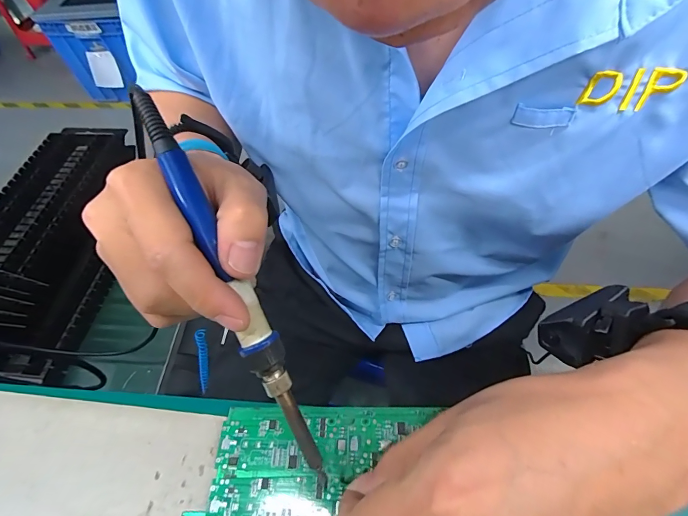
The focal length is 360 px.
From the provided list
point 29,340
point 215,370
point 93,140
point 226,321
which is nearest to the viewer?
point 226,321

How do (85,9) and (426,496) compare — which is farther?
(85,9)

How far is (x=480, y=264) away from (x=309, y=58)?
9.78 inches

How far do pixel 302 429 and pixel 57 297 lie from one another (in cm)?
56.7

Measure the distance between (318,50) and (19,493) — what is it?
1.038 ft

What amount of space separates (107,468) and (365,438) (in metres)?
0.154

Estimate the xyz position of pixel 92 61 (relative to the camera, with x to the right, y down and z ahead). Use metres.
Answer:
(-1.015, -0.796, 1.458)

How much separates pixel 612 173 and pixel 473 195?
90mm

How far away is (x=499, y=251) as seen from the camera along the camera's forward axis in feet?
1.118

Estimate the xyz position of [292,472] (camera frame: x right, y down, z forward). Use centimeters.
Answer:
(-2.8, 11.9, 20.3)

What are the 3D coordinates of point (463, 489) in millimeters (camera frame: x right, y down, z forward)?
(41, 79, 124)

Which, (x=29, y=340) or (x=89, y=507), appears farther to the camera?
(x=29, y=340)

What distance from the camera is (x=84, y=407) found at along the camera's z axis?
0.240 meters

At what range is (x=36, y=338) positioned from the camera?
53.9 cm

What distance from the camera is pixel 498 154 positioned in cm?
23.7

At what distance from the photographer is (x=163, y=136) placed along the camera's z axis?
0.169 metres

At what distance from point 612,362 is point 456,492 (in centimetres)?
9.2

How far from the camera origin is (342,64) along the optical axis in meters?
0.225

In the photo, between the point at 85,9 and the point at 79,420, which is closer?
the point at 79,420

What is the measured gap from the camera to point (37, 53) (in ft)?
6.262

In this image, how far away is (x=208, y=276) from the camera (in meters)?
0.160

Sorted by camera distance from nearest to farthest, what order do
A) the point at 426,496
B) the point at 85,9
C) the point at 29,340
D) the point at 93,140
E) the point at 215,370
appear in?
the point at 426,496 → the point at 215,370 → the point at 29,340 → the point at 93,140 → the point at 85,9

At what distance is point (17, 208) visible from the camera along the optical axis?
598mm
